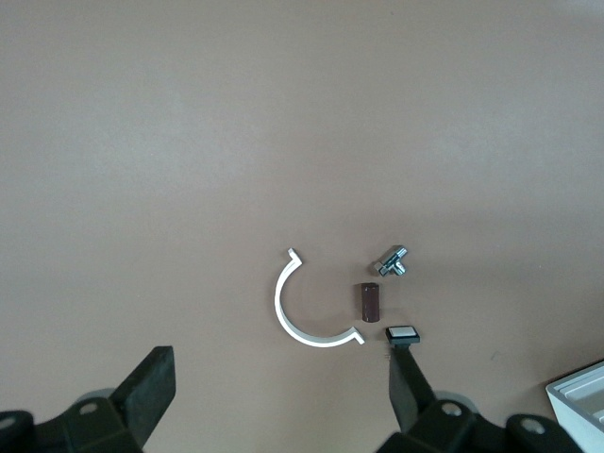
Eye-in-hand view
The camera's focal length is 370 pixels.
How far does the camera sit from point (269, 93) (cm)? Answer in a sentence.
The depth of point (269, 93) is 57.3 cm.

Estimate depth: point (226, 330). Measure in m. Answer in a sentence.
Looking through the camera, point (226, 330) is about 0.624 m away.

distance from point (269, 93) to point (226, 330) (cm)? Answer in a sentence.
In the real scene, point (269, 93) and point (226, 330) are separated by 39.7 cm, point to point.

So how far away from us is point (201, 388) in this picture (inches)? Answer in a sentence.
From the lens, point (201, 388) is about 25.1 in away.

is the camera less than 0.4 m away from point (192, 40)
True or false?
false

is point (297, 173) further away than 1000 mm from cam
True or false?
false

